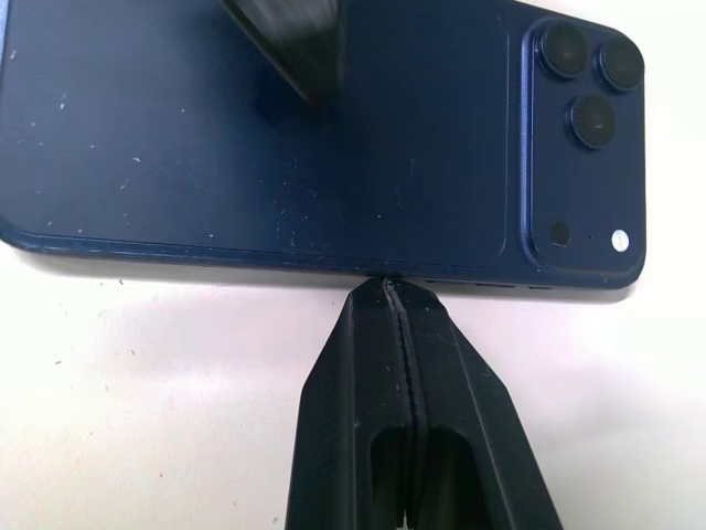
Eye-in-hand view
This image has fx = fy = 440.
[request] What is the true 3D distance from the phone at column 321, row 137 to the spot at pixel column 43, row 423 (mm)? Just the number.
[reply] 82
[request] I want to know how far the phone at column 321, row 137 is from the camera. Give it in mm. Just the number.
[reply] 94
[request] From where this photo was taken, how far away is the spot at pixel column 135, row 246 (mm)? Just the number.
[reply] 83
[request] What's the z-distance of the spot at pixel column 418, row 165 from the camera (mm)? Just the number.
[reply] 100
